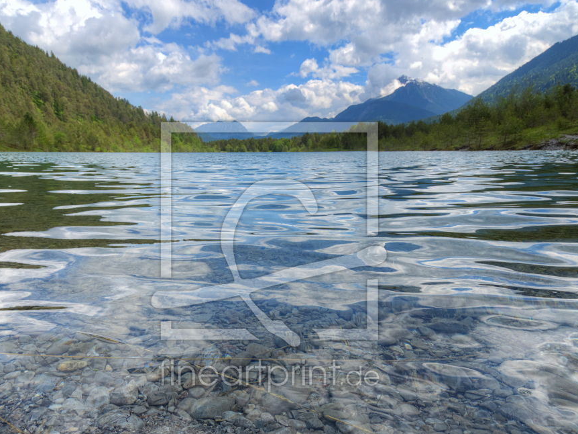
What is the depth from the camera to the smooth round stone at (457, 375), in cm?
97.0
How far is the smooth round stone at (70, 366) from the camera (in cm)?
101.7
